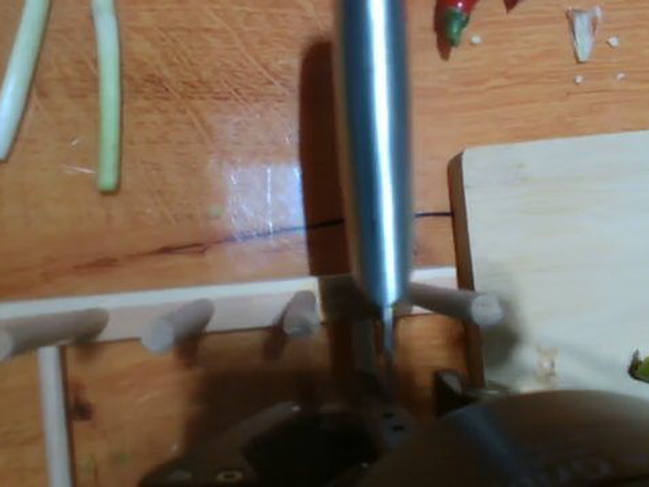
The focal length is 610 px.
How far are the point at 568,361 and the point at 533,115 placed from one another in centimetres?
10.9

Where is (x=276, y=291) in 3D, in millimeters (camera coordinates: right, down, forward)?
(-21, 21, 263)

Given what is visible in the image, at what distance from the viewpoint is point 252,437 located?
120 millimetres

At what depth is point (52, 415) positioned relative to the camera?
25.0 cm

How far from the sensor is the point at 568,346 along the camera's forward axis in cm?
26.0

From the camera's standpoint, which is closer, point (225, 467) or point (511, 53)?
point (225, 467)

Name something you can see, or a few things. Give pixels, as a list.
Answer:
- round silver handle (375, 149)

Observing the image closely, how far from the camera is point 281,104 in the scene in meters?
0.272

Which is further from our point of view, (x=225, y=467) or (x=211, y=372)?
(x=211, y=372)

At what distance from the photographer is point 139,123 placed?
0.267 meters

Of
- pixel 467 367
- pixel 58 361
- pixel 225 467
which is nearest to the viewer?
pixel 225 467

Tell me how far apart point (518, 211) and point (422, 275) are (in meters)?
0.048

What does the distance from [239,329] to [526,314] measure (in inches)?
4.81

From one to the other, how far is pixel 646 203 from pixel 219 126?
7.31 inches

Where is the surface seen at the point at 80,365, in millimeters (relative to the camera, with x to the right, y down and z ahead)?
(-106, 53, 262)

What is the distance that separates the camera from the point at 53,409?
25.0cm

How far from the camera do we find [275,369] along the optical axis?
0.879ft

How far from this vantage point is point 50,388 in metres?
0.249
